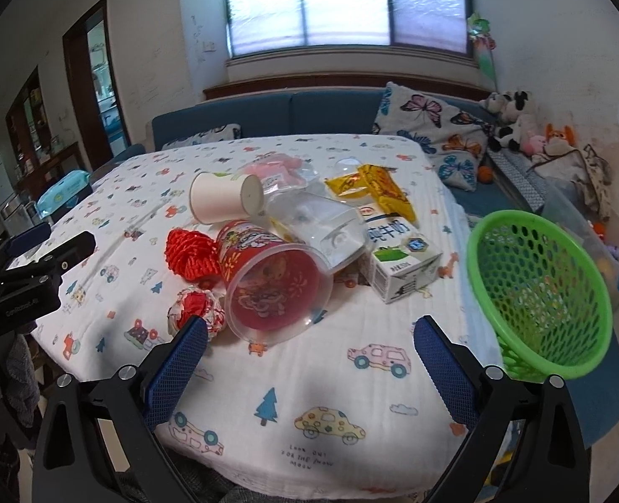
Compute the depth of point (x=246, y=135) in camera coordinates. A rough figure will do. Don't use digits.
one hundred thirty-eight centimetres
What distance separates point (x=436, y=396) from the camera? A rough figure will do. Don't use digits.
sixteen centimetres
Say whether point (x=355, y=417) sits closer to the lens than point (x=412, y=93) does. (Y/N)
Y
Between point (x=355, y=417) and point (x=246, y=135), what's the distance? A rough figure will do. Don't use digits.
one hundred fifty-one centimetres
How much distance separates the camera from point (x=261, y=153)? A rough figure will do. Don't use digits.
fifty-seven centimetres
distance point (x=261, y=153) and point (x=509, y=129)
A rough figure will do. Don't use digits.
one hundred twenty centimetres
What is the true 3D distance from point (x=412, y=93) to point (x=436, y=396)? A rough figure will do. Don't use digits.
one hundred twenty-nine centimetres
